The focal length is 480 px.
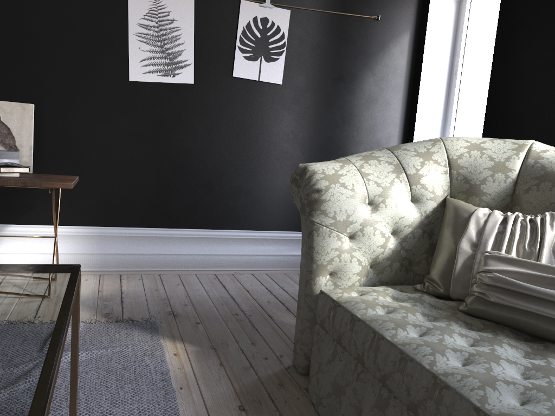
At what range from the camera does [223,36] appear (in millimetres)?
3637

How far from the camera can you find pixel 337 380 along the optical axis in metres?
1.79

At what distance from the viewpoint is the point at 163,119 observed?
141 inches

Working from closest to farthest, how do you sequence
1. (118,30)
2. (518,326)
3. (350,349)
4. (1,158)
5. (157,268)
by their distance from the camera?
(518,326)
(350,349)
(1,158)
(118,30)
(157,268)

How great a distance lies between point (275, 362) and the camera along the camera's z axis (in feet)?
7.45

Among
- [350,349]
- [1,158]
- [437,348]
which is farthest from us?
[1,158]

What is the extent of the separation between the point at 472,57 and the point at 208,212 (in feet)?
8.36

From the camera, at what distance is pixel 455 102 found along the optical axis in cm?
417

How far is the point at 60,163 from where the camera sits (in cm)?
341

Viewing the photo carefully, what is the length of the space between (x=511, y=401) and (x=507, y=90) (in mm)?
2614

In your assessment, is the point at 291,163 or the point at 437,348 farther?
the point at 291,163

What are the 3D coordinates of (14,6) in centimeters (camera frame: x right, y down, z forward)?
(-174, -139, 318)

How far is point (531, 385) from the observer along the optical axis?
3.98ft

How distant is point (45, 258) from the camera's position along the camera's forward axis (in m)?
3.44

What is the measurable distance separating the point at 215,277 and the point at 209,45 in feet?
5.75

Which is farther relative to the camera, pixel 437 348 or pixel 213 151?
pixel 213 151

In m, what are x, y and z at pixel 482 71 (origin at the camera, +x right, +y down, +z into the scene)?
(1.67, -1.19, 3.91)

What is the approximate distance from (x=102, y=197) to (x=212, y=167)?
84cm

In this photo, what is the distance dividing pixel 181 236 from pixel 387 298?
220cm

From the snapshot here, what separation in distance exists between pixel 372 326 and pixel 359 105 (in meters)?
2.81

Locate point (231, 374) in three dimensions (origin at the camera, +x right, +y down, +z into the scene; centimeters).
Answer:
(-20, 69, 211)

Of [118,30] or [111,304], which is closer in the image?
[111,304]

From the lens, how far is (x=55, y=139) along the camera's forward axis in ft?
11.1
